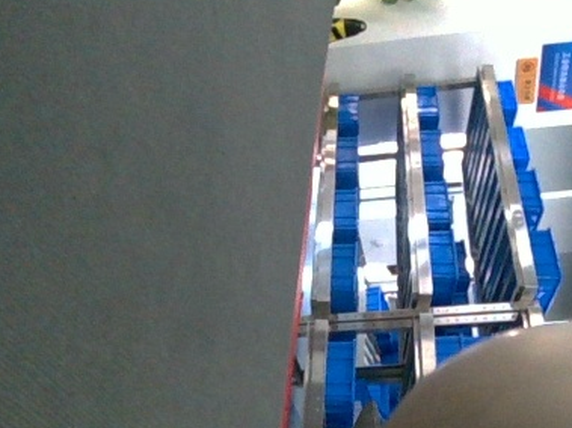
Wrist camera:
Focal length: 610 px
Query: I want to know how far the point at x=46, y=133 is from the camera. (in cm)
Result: 27.6 centimeters
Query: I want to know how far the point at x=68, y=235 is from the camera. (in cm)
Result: 28.2 centimeters
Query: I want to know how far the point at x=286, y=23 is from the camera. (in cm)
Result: 79.9 centimeters
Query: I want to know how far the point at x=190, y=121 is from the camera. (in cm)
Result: 44.8 centimeters
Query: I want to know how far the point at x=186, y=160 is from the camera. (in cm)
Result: 43.0 centimeters
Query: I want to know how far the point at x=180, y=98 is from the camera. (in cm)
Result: 43.3 centimeters
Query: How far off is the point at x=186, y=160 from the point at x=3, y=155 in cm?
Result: 18.6 centimeters
